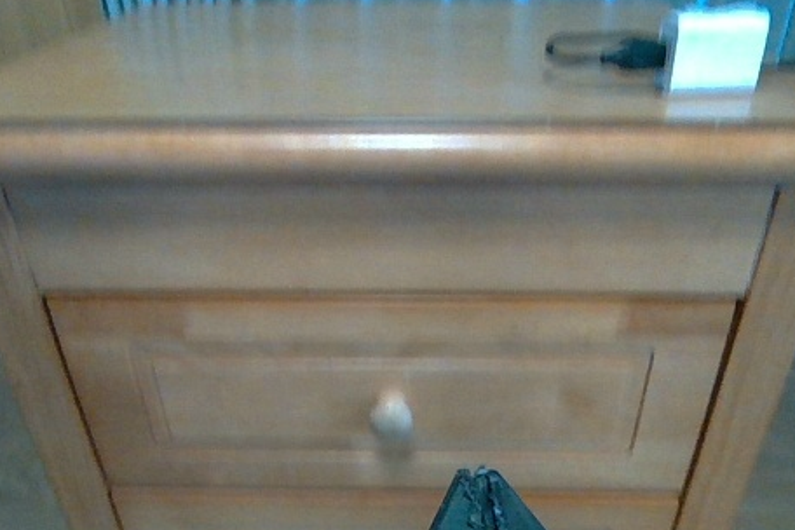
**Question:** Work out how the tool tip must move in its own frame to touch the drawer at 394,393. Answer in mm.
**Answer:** left: 14 mm; down: 160 mm; forward: 251 mm

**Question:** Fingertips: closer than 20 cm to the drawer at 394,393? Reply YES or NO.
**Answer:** NO

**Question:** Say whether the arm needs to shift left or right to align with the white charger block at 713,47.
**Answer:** right

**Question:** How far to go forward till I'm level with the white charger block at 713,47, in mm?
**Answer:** approximately 283 mm

